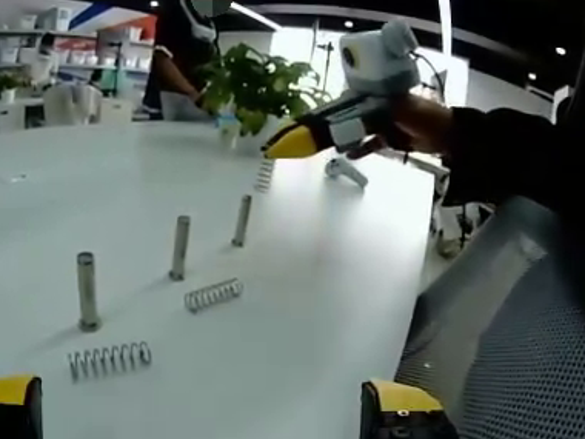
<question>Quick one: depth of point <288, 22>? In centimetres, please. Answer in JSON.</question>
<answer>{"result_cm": 522.7}</answer>
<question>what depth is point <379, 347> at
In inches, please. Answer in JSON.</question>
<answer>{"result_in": 10.1}</answer>
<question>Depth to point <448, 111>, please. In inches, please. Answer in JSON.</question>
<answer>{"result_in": 12.5}</answer>
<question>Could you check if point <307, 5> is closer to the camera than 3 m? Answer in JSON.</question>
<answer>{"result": false}</answer>
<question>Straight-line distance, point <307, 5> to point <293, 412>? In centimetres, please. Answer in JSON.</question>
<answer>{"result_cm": 588.4}</answer>
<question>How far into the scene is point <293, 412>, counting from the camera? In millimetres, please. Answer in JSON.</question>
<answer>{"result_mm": 175}</answer>
